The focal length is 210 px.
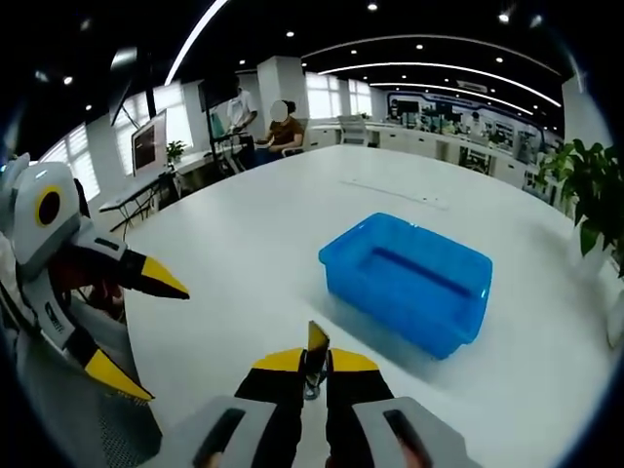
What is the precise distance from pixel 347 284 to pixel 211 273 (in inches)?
7.86

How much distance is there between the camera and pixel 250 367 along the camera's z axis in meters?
0.161

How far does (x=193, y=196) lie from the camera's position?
1.978 feet

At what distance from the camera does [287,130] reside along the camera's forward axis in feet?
6.237

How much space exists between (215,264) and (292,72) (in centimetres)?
456.0

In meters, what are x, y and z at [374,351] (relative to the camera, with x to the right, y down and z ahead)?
(0.055, 0.096, 0.166)

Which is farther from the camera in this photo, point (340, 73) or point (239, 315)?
point (340, 73)

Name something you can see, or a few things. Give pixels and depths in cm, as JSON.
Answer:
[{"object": "container", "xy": [409, 276], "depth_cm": 23.3}]

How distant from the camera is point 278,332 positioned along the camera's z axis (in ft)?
0.630

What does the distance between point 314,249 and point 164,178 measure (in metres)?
0.633

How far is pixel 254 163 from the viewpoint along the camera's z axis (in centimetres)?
204.7

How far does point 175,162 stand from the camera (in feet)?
7.230

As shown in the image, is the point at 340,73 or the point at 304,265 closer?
the point at 304,265

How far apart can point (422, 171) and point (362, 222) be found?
1.713 ft

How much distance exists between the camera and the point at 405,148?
2156 mm

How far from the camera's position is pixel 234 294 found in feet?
0.779

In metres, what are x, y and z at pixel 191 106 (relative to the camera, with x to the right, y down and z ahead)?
(-2.546, -2.887, 2.934)
